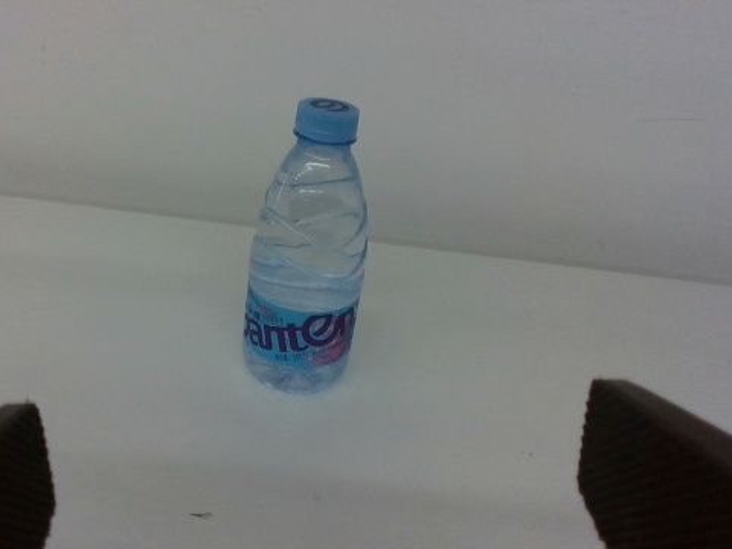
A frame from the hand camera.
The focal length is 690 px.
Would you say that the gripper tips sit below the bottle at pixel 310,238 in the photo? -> yes
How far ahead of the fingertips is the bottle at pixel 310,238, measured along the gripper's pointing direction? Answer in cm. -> 22.9
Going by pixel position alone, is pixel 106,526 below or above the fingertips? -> below
